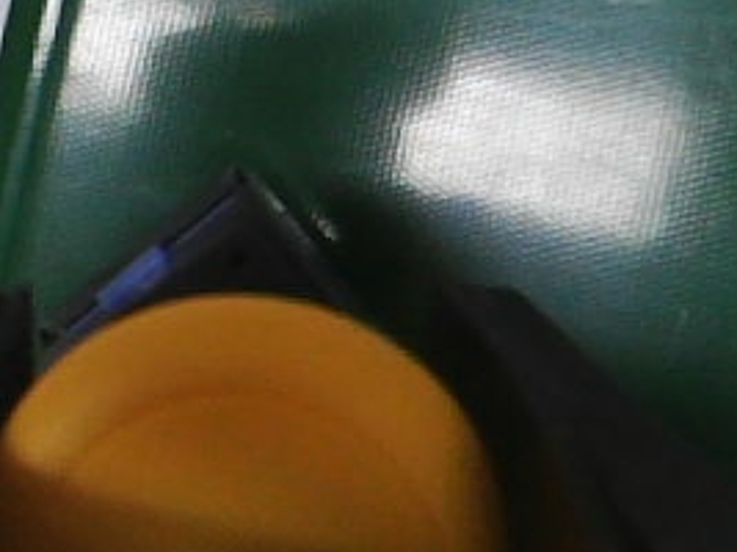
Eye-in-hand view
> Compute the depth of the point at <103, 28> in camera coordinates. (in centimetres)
17.7 cm.
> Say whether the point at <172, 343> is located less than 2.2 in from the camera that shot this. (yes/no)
No.
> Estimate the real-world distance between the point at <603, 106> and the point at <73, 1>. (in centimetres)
Roughly 7.2 cm.
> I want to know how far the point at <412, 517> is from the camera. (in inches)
4.0 in from the camera.
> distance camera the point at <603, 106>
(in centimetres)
Roughly 17.9 cm from the viewpoint.
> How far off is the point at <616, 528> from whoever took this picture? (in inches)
Its depth is about 3.5 in.
